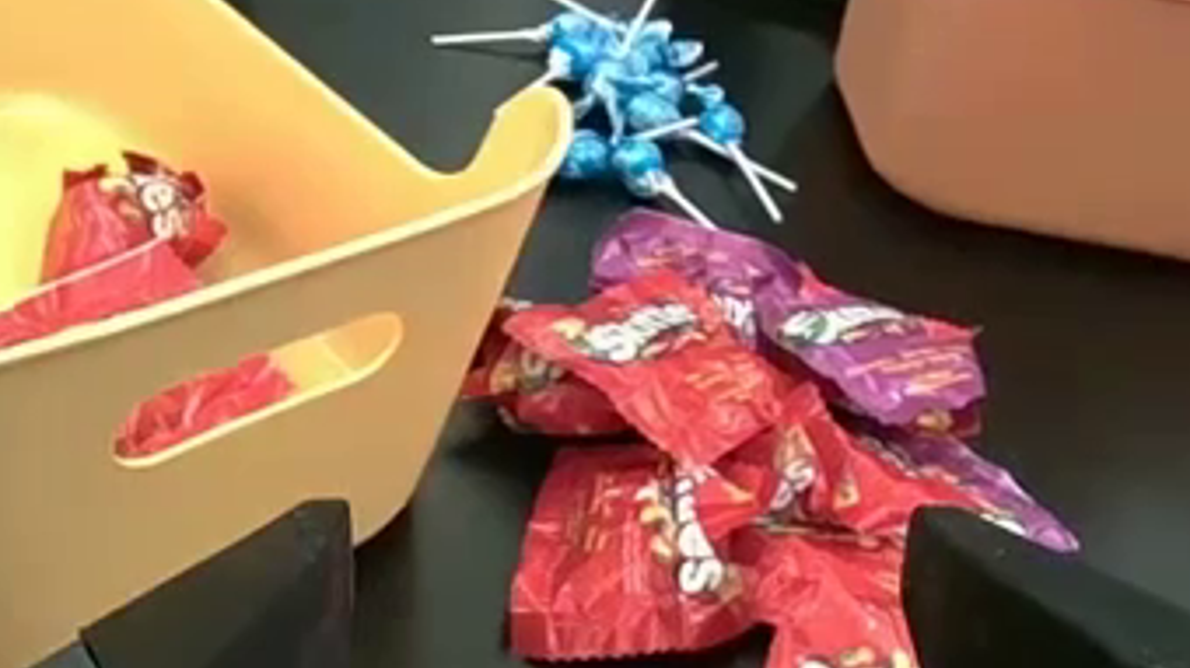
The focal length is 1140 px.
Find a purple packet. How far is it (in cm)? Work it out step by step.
Position in the image: (652, 243)
Edge pixels: (599, 238), (758, 293)
Span in the image = √((758 − 599)² + (293 − 238)²) = 168 px
Real span ≈ 5.7 cm
Distance = focal length × real span / span in the image = 1140 × 5.7 / 168 = 38.7 cm
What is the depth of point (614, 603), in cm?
28.2
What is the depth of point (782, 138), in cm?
51.9
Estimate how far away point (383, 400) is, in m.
0.243
